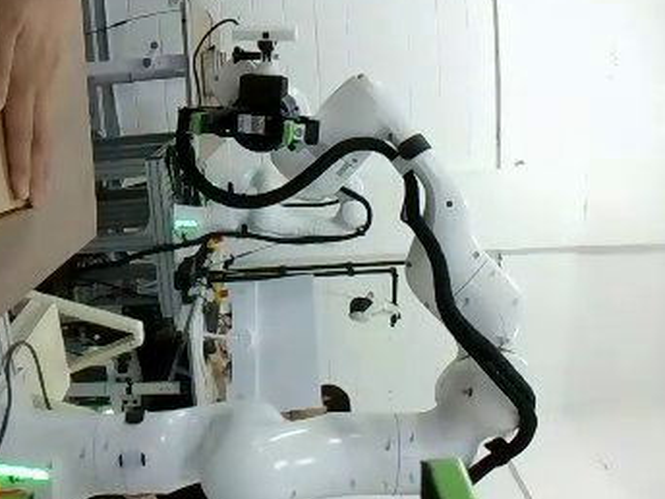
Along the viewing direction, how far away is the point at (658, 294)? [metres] Close to 4.703 m.
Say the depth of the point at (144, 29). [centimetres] I'd estimate 370.3 cm.
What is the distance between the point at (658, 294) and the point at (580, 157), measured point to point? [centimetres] About 119.4 cm apart.
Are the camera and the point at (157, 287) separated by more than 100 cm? Yes
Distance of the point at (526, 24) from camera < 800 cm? Yes
